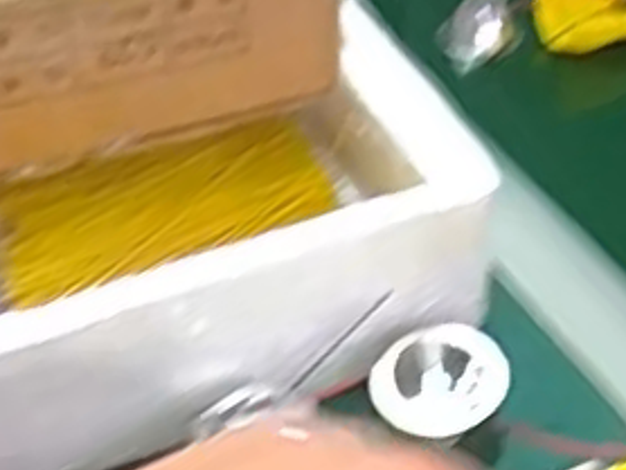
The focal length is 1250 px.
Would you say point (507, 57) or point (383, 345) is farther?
point (507, 57)

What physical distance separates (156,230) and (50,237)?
0.039 m

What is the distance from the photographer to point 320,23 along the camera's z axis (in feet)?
1.553

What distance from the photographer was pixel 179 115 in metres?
0.478

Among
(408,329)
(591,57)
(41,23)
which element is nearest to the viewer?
(41,23)

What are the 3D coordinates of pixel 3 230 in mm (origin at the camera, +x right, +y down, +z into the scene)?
(-119, -2, 506)

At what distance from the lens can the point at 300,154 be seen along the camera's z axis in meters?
0.525

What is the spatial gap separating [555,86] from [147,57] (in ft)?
1.009

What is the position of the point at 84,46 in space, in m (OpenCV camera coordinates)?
(-0.077, -0.065, 0.439)

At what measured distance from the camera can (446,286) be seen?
474 millimetres

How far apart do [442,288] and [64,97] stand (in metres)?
0.153

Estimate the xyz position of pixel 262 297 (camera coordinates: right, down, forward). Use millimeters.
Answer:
(-17, 21, 432)

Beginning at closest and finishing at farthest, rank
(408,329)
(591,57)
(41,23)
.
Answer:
1. (41,23)
2. (408,329)
3. (591,57)

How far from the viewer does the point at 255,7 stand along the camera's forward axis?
1.496ft

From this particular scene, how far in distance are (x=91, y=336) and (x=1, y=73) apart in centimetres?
9.6

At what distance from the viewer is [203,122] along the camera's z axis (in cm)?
48.5

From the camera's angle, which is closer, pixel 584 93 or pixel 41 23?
pixel 41 23

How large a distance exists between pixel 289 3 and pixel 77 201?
0.118 meters

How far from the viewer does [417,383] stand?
455 mm

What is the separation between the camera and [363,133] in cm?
50.7

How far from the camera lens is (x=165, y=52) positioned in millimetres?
454

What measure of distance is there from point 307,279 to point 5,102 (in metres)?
0.120

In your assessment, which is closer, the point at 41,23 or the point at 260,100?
the point at 41,23
